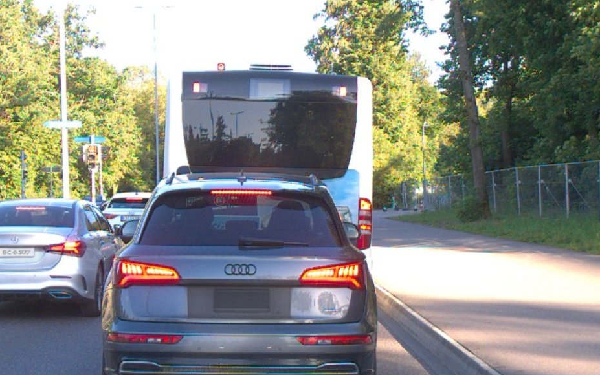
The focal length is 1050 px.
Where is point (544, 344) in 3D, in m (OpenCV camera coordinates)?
(2.15, 1.32, 9.27)

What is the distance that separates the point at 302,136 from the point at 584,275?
6.02m

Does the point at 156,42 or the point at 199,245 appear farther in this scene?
the point at 156,42

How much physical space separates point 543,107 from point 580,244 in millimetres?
19180

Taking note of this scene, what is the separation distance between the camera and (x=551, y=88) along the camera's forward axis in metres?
36.2

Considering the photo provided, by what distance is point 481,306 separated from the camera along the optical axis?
12.4 meters

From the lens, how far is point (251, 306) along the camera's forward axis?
6.53 meters

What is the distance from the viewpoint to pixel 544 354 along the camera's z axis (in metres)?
8.77

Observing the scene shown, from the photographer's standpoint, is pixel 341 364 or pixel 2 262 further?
pixel 2 262

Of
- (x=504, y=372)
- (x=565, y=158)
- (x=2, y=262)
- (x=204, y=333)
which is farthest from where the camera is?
(x=565, y=158)

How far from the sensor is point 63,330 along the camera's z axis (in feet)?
38.5

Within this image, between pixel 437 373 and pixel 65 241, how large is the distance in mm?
5149

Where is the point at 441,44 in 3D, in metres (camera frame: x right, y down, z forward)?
(6.87, -6.61, 50.86)

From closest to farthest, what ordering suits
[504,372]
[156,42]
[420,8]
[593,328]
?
1. [504,372]
2. [593,328]
3. [420,8]
4. [156,42]

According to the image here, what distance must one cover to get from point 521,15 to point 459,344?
33.2 metres

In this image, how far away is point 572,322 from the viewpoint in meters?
10.6

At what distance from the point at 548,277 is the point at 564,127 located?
2330 centimetres

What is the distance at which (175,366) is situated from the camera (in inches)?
255

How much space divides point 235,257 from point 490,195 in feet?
133

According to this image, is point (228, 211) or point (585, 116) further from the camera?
point (585, 116)

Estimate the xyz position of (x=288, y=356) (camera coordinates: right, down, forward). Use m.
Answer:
(-0.07, 1.00, 6.49)

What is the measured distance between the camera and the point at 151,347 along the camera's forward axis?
6.47 m

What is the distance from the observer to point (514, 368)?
817cm
